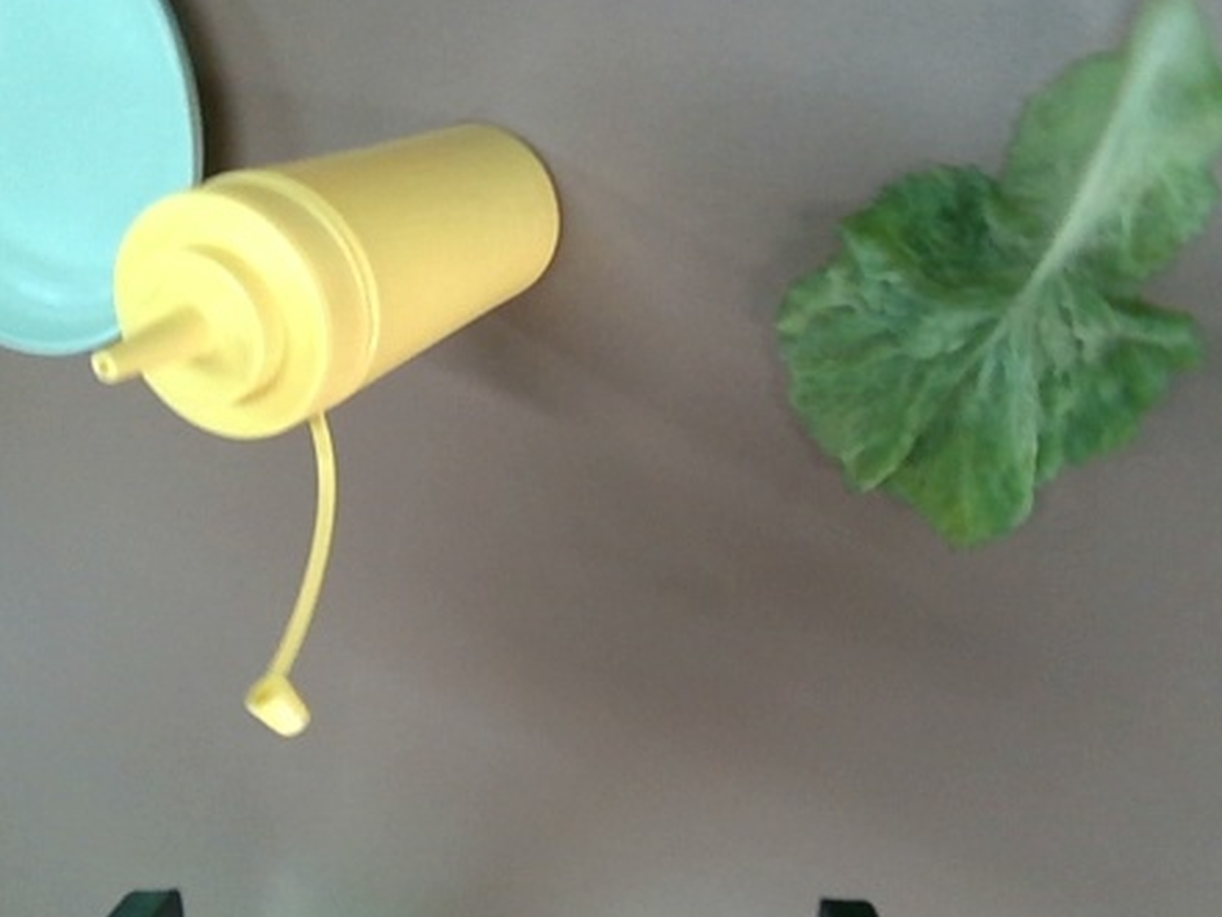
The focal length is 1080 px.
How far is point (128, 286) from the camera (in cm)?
26.2
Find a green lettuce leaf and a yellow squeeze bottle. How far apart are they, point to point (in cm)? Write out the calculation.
Green lettuce leaf: at (973, 347), depth ≈ 34.4 cm
Yellow squeeze bottle: at (272, 283), depth ≈ 25.2 cm
Gap across the image ≈ 19.9 cm
Depth gap = 34.4 - 25.2 = 9.2 cm
Distance = √(gap across the image² + depth gap²) = √(19.9² + 9.2²) = 21.9 cm
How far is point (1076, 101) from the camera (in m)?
0.311
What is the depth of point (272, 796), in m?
0.577
